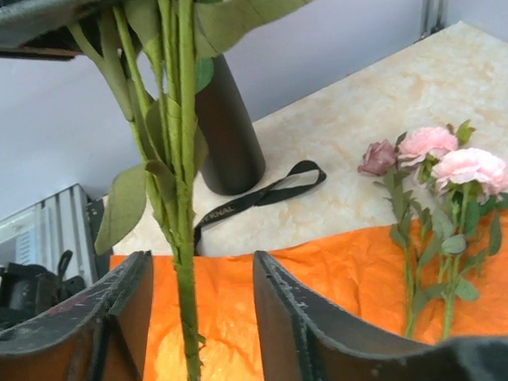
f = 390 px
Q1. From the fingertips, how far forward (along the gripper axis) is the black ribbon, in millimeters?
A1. Estimated 297mm.

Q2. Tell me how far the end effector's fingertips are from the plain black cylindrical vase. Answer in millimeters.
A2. 409mm in a straight line.

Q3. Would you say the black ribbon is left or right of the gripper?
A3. Should be right.

